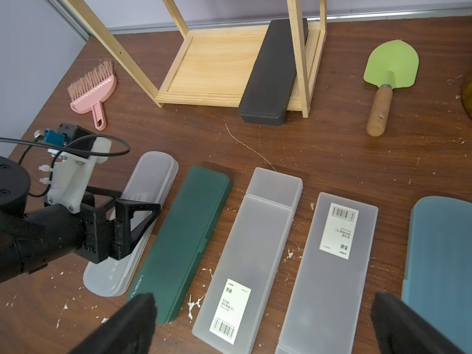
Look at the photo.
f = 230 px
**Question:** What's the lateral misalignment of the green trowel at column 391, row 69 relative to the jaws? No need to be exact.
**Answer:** Around 21 cm to the right.

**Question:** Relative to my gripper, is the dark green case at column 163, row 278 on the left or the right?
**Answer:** Left.

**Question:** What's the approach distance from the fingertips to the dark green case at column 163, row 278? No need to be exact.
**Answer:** About 16 cm, forward only.

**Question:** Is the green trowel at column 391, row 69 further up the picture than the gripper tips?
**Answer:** Yes.

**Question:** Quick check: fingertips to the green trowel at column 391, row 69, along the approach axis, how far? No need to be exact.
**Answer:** 34 cm forward.

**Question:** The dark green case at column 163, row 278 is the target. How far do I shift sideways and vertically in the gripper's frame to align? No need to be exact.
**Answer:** Move the gripper 12 cm to the left and 17 cm down.

